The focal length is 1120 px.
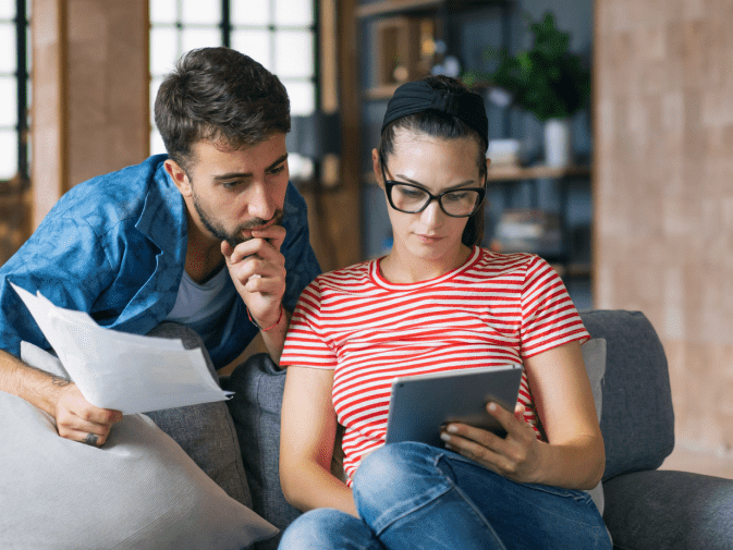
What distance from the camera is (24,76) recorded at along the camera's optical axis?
6804 millimetres

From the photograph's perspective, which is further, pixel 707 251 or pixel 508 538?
pixel 707 251

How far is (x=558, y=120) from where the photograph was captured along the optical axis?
17.3 feet

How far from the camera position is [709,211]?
14.3 ft

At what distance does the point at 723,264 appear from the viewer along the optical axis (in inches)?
171

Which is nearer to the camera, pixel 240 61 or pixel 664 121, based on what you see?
pixel 240 61

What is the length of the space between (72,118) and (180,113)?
113 inches

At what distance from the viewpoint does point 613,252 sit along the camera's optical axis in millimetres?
4827

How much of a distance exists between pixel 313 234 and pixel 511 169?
184cm

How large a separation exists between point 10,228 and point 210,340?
4.95 meters

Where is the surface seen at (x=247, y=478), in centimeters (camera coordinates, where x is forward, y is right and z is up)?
(189, -20, -34)

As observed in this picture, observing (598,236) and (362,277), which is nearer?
(362,277)

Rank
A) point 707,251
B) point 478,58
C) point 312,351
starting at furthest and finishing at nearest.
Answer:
point 478,58 → point 707,251 → point 312,351

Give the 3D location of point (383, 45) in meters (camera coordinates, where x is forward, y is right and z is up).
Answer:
(6.48, 0.10, 1.33)

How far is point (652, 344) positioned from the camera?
2031 mm

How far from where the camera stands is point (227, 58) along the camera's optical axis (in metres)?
1.81

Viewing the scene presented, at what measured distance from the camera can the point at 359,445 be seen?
167cm

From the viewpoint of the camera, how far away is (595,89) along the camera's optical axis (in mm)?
4860

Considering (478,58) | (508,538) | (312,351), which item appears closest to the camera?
(508,538)

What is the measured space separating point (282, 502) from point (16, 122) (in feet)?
18.0

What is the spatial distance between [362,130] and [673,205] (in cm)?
285

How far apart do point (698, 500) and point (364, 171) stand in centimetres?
540

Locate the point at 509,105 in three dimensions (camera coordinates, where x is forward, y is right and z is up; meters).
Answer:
(5.34, 0.68, 0.81)
